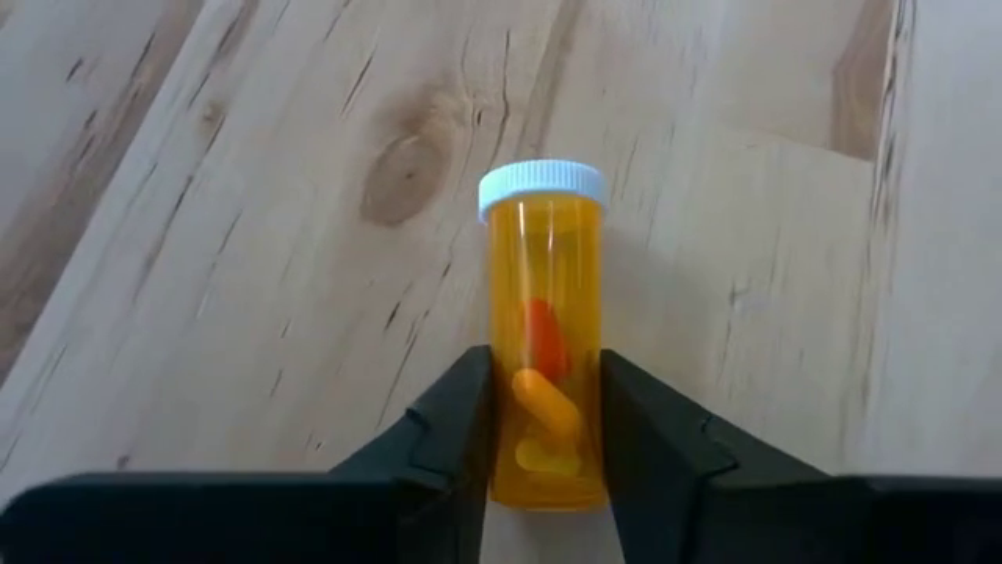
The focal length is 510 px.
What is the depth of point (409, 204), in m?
0.117
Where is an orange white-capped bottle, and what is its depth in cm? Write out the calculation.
Location: (544, 196)
Endpoints: (543, 160), (543, 508)
Size in the image = 508 − 160 = 348 px
True size ≈ 6.1 cm
Distance = focal length × true size ÷ size in the image = 510 × 6.1 ÷ 348 = 8.9 cm
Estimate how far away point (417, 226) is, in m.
0.116
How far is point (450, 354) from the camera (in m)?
0.110
